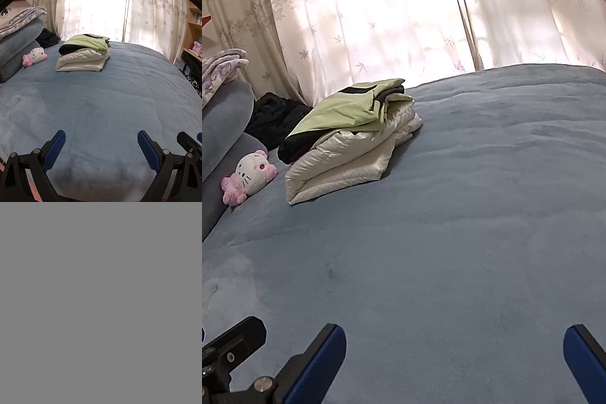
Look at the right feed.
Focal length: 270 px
- Check whether the spot at column 555, row 357 lies at a greater depth than the spot at column 352, row 144.
- No.
- I'm trying to figure out if the spot at column 310, row 168 or the spot at column 552, row 278 is closer to the camera. Which?
- The spot at column 552, row 278.
- What distance separates the jacket seen at column 347, row 160 from the camera?
- 56 centimetres.
- Which is at less depth: the green garment seen at column 347, row 108 or the spot at column 541, row 49?
- The green garment seen at column 347, row 108.
- Could you work out the distance between the spot at column 352, row 144 and the green garment seen at column 347, row 108?
- 12 centimetres.
- Depth of the spot at column 395, row 159 from the viewer?
- 61 centimetres.
